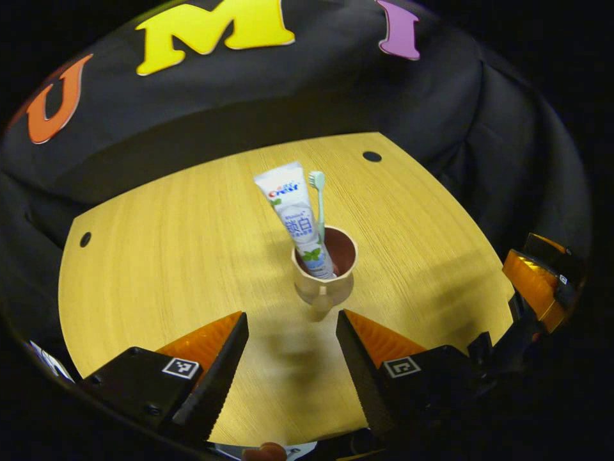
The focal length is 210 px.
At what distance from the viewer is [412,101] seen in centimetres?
46.6

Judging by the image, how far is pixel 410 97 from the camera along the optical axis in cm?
45.8

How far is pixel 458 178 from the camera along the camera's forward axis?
0.63 metres

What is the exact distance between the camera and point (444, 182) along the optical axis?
64.6 centimetres

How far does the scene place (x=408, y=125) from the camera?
0.52 metres

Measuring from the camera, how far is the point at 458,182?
0.63m
